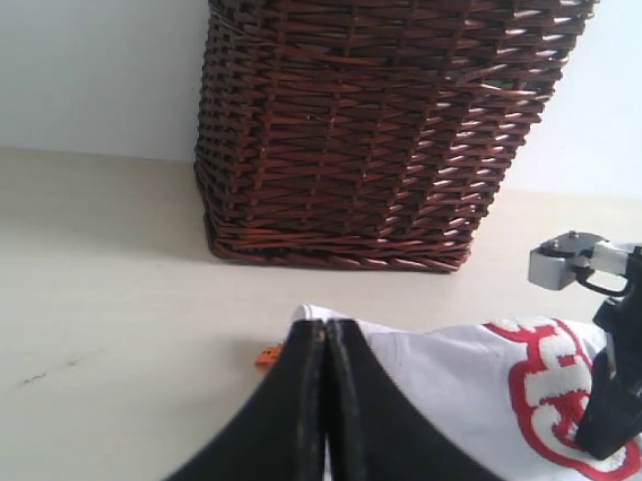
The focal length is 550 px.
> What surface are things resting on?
Table
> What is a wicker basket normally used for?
Holding or storing things
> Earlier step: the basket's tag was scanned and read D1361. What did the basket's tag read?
The basket's tag read D1361.
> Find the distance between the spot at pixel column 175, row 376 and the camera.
38.1 cm.
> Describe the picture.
A white cloth with red markings lies on a light tabletop in front of a dark brown wicker basket, with black gripper parts in view.
